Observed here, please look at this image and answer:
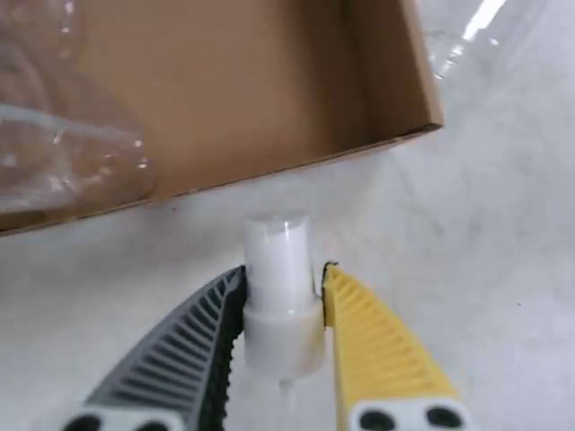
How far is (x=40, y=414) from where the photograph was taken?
0.559 ft

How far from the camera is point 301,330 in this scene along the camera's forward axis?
11.4 cm

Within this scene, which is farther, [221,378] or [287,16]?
[287,16]

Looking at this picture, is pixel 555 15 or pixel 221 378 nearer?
pixel 221 378

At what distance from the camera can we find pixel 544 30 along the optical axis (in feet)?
0.635

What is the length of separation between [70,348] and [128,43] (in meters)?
0.132

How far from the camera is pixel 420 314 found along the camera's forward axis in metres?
0.187

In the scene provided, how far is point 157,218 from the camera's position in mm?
176

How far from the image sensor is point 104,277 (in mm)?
174

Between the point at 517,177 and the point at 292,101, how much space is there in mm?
111

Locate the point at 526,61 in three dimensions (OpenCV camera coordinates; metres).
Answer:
(0.113, -0.073, 0.193)

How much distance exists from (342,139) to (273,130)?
0.103 ft

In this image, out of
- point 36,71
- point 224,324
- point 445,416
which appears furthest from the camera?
point 36,71

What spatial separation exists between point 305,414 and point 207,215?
3.89 inches

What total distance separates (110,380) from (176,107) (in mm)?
122

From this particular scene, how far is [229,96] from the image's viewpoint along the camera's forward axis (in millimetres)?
178

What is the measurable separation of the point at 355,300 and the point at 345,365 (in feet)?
0.087

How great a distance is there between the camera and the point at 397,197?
187 mm

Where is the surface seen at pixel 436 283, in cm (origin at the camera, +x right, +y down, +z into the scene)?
(6.8, 3.1, 18.8)

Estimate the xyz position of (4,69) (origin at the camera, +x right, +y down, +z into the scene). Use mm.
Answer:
(-121, -62, 172)

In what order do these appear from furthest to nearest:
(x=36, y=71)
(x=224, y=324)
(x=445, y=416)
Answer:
(x=36, y=71) > (x=224, y=324) > (x=445, y=416)

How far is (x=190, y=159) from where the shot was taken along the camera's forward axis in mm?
177

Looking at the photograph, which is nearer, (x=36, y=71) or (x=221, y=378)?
(x=221, y=378)
